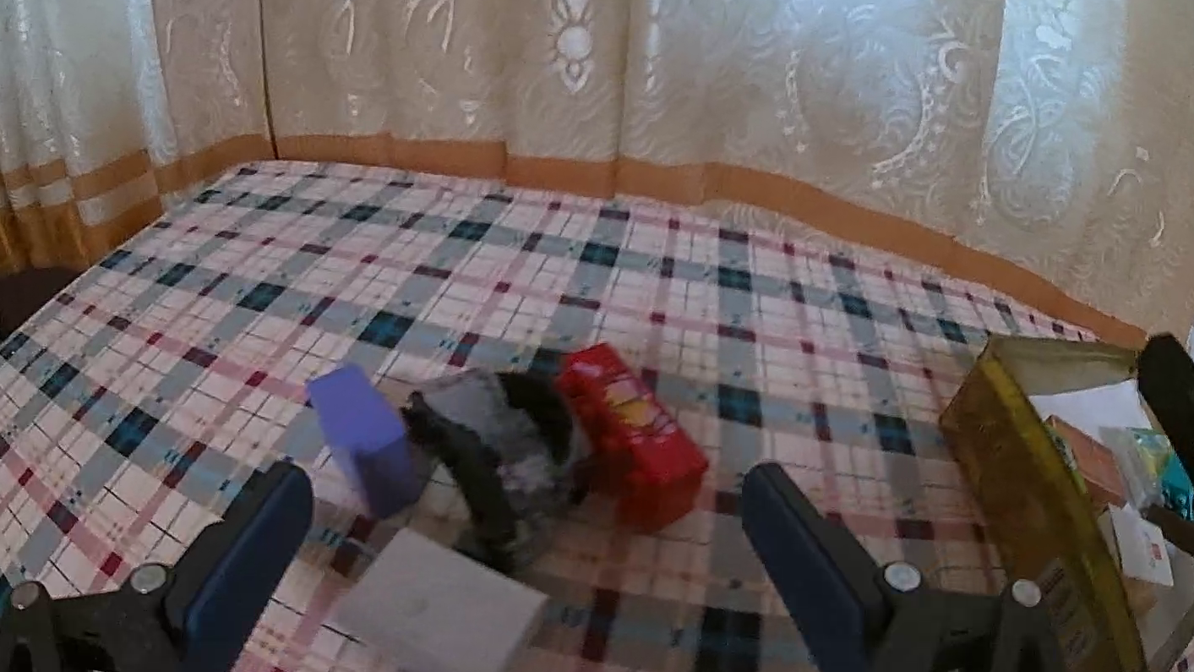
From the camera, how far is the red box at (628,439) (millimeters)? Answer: The red box at (628,439) sits about 156 mm away.
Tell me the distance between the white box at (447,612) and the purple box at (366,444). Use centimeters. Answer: The distance is about 5 cm.
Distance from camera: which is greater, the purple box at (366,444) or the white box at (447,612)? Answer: The purple box is more distant.
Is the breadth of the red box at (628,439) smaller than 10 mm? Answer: no
